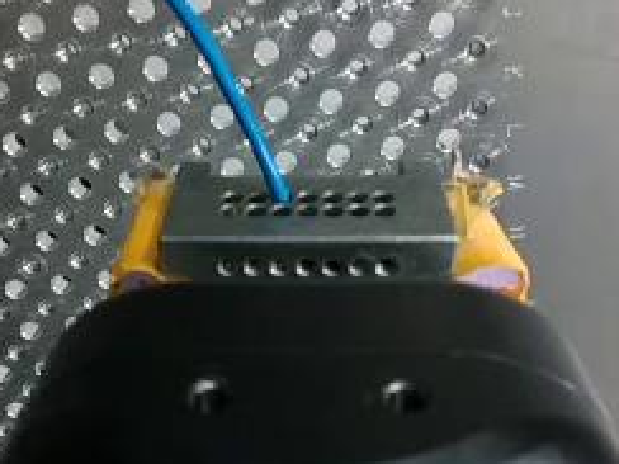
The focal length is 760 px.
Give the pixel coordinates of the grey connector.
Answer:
(305,242)

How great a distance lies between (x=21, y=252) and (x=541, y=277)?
20.8cm

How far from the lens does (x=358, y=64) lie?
272 millimetres

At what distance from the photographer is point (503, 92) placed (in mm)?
272

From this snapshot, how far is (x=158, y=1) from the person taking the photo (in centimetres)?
26.4

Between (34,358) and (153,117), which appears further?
(34,358)

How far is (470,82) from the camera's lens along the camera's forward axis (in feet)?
0.888

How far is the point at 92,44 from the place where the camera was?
0.887 ft

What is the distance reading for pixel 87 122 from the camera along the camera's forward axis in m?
0.282

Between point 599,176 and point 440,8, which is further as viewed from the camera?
point 599,176

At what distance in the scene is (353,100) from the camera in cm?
27.5

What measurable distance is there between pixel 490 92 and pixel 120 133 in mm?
136

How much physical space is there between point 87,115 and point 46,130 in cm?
1.7

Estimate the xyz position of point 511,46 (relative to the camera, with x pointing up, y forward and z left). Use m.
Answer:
(0.063, 0.266, -0.069)

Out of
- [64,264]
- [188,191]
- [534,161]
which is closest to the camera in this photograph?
[188,191]

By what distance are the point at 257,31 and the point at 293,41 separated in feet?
0.042

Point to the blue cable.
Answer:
(214, 64)

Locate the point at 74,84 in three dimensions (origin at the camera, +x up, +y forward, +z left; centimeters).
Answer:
(5.3, 27.7, 8.5)

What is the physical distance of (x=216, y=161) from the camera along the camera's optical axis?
0.943 feet
